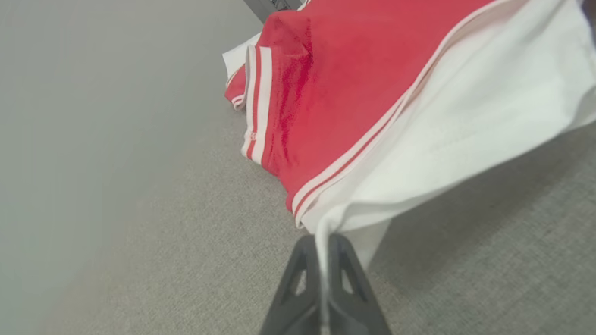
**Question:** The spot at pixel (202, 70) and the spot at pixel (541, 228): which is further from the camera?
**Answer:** The spot at pixel (202, 70).

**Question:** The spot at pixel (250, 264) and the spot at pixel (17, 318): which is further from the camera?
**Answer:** The spot at pixel (17, 318).

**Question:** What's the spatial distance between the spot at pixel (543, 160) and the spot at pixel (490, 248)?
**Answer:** 44 millimetres.

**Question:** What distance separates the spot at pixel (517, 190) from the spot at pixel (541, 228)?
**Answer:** 19 millimetres.

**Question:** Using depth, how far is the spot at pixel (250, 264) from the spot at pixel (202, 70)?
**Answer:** 442 millimetres.

